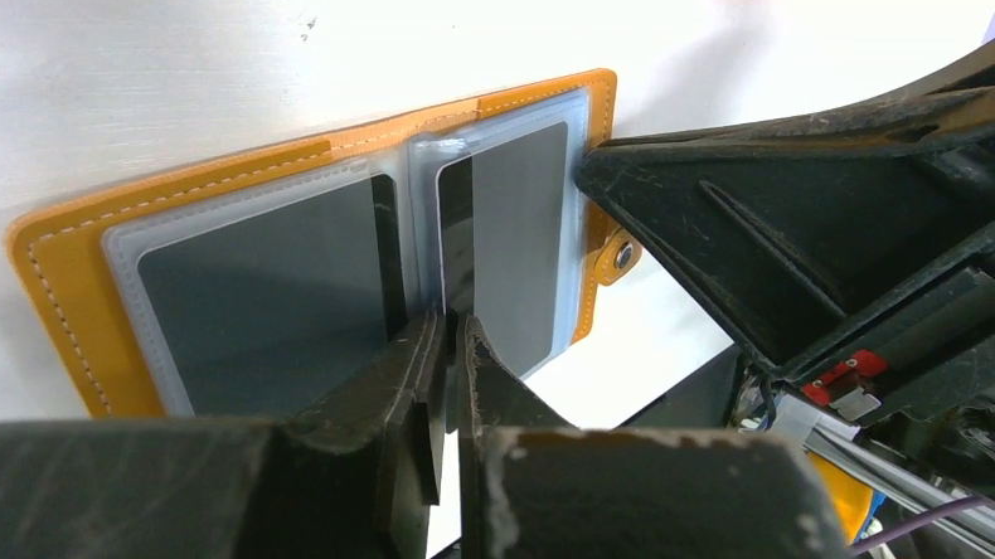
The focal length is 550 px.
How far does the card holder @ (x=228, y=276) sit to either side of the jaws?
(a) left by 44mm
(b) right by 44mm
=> a
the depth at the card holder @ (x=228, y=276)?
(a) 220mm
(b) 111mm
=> b
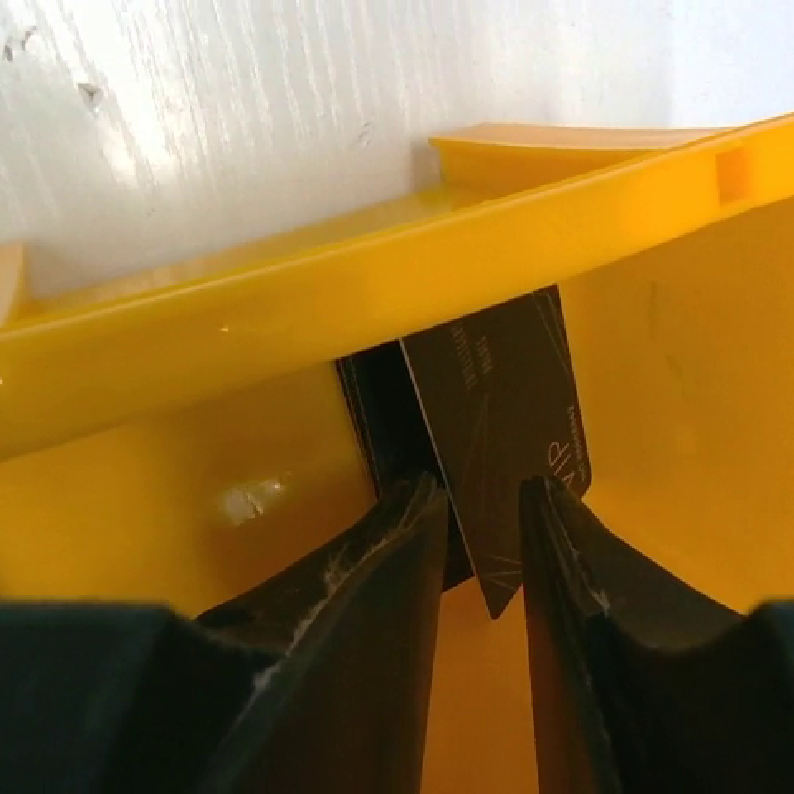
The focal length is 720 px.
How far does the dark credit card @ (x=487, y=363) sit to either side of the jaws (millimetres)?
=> right by 1mm
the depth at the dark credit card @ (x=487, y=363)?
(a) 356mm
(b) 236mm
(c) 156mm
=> c
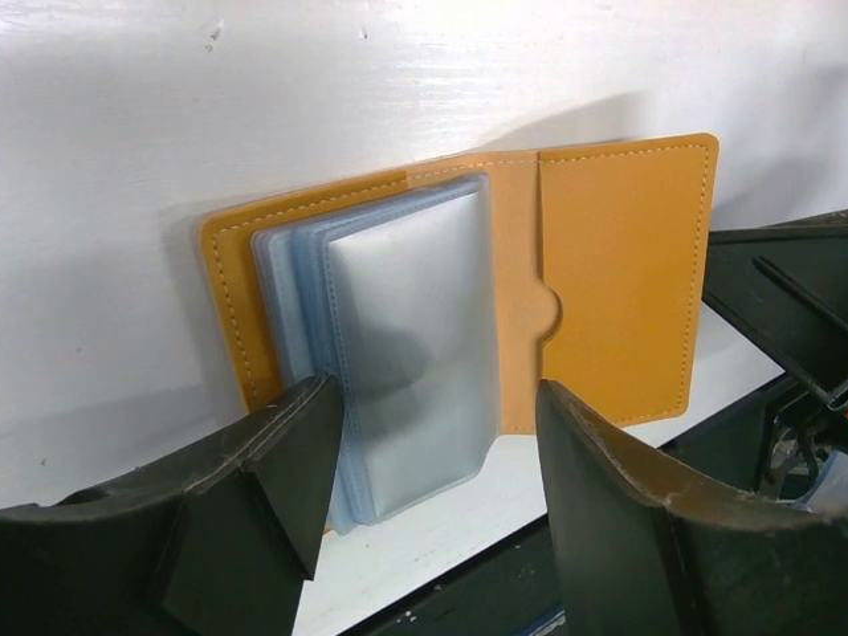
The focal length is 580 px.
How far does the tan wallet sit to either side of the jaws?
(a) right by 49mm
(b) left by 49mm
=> a
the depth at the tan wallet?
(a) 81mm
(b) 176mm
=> b
